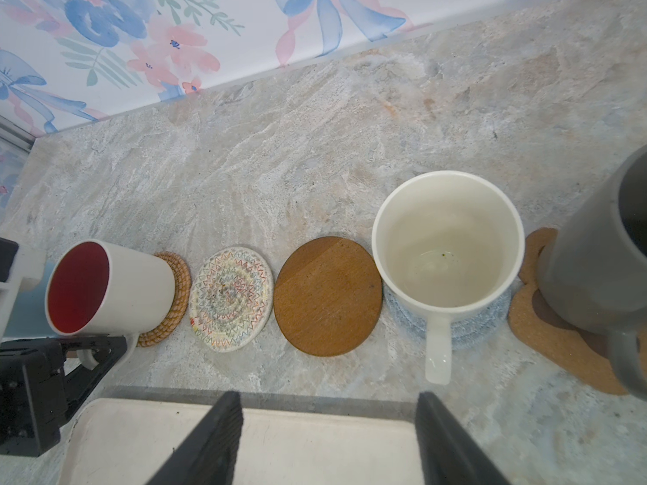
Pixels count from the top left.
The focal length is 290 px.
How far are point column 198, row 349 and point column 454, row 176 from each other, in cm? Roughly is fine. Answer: 29 centimeters
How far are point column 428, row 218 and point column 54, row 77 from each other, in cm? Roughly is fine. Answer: 64 centimeters
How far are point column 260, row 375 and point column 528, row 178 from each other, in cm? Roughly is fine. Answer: 31 centimeters
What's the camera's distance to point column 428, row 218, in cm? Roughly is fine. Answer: Looks like 22 centimeters.
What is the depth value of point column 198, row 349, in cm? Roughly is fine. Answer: I'd estimate 32 centimeters.
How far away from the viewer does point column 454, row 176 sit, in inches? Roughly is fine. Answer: I'd estimate 7 inches.
